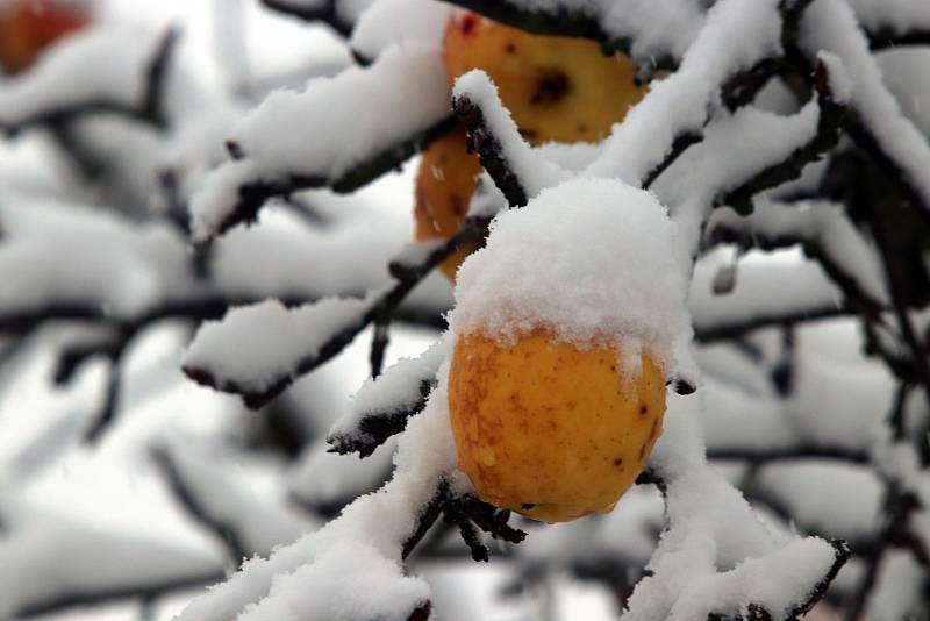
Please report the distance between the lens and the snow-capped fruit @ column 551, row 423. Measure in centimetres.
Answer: 50.3 centimetres.
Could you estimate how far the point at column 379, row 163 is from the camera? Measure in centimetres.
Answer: 69.9 centimetres.
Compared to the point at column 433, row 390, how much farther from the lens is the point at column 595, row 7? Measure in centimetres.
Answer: 8.8 centimetres.
